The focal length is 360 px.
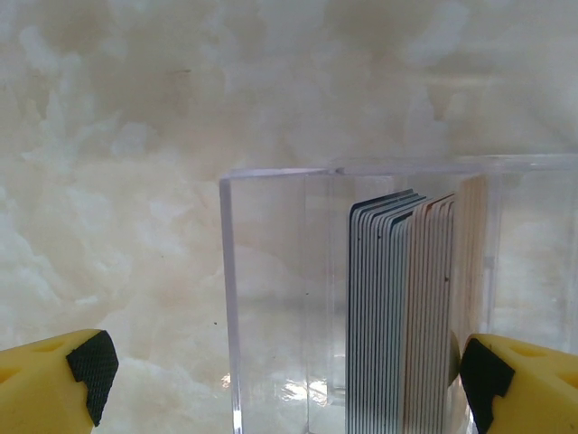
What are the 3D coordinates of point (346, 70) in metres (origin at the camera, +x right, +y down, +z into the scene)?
(0.025, -0.058, 0.138)

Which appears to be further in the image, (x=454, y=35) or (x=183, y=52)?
(x=183, y=52)

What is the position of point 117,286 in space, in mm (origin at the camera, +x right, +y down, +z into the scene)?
(-82, 33, 175)

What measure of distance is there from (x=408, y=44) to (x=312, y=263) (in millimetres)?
93

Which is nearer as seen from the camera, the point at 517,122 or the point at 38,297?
the point at 517,122

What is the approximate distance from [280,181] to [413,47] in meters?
0.072

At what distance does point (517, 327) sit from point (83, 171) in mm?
201

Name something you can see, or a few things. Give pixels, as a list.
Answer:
- clear plastic box [272,298]

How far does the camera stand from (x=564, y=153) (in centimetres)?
12.7

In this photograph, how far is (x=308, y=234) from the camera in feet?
0.495

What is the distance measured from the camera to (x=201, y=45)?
0.148 metres

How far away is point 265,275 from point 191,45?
10.3 cm

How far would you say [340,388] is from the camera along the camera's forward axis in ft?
0.521

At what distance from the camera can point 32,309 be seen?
0.188 metres

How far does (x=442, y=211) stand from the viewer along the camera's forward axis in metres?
0.084

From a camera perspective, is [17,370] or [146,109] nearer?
[17,370]

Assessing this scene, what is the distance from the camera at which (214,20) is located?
0.145 m

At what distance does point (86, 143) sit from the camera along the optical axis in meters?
0.166
